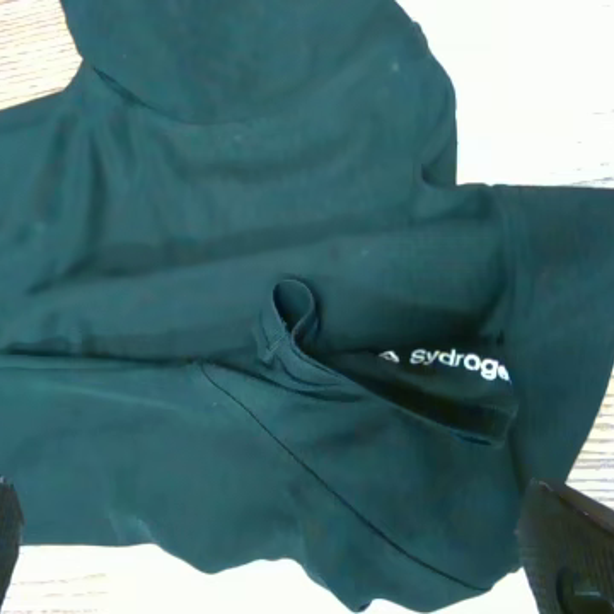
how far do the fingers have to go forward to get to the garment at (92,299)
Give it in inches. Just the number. 9.4
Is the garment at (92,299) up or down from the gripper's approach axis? down
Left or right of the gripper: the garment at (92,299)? left
